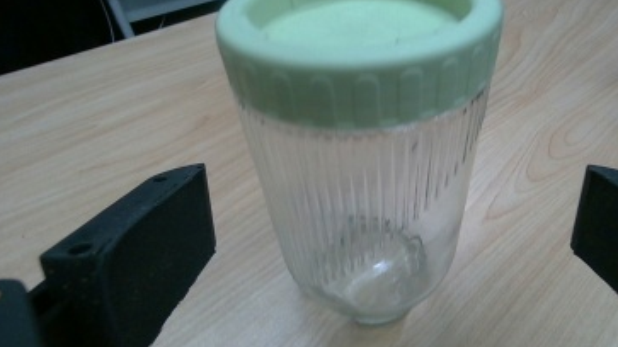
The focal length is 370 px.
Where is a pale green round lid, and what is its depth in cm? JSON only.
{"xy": [312, 67], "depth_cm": 7.6}
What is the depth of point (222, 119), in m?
0.309
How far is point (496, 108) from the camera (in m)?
0.300
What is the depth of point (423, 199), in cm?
10.6
